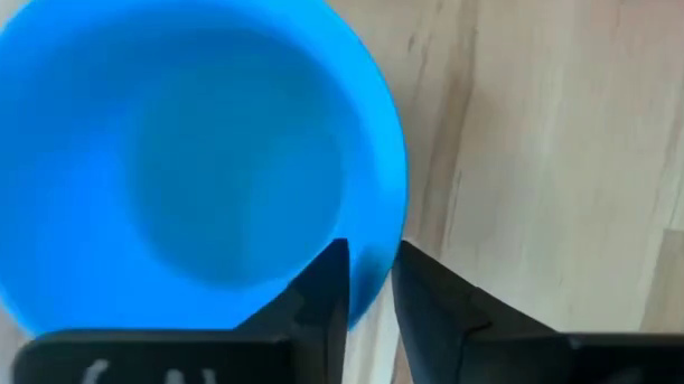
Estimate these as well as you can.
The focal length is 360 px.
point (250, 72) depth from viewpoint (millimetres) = 122
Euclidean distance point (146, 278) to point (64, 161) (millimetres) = 46
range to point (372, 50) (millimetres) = 132
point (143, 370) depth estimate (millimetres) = 35
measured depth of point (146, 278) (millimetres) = 126
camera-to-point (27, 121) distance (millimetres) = 104
